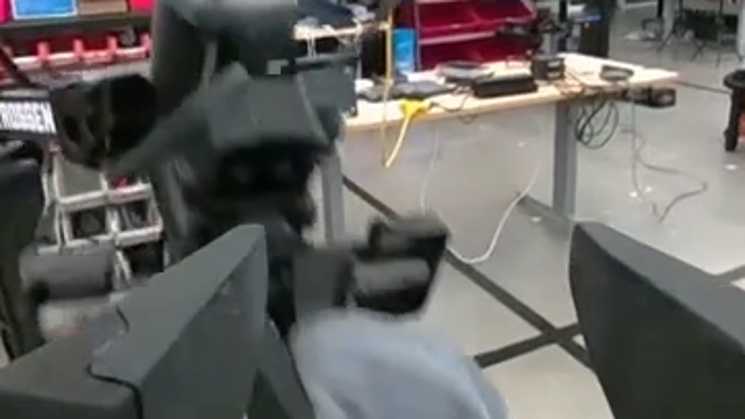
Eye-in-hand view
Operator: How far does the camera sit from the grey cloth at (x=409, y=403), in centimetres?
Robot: 23.6 centimeters.
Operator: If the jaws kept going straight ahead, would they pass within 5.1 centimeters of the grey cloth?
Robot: No.
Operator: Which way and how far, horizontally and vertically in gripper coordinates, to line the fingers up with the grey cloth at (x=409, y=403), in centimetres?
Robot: Right: 1.0 centimeters; down: 11.6 centimeters.
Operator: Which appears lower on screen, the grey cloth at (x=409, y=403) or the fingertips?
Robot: The grey cloth at (x=409, y=403).
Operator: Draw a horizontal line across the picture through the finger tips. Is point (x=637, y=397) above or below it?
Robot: Below.
